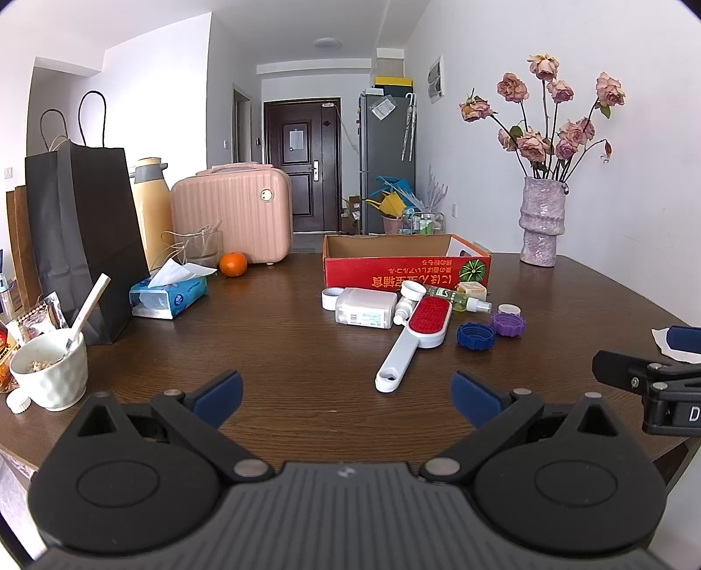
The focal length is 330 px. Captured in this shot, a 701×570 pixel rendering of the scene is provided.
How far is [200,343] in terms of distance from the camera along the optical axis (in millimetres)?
438

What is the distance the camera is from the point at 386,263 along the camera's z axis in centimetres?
58.6

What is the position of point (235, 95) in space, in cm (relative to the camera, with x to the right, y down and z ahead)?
(-136.0, -236.7, 326.2)

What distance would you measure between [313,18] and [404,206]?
7.453 feet

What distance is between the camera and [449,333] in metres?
0.458

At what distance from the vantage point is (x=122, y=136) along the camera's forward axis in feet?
7.895

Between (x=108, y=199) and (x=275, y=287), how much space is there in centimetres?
37.3

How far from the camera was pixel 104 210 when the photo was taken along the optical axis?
1.405ft

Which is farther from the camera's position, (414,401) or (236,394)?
(414,401)

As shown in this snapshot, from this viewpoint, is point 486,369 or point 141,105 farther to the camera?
point 141,105

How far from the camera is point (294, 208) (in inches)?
193.28

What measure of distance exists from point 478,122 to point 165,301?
5.810 feet

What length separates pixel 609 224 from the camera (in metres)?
0.698

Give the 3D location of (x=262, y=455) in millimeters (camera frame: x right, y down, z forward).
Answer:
(-75, 143, 255)

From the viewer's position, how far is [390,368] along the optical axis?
35.3cm

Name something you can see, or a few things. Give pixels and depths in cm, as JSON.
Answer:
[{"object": "red cardboard box", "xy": [405, 265], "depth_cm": 59.0}, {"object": "worktop", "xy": [272, 333], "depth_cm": 47.1}]

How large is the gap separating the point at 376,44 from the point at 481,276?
388.3 cm
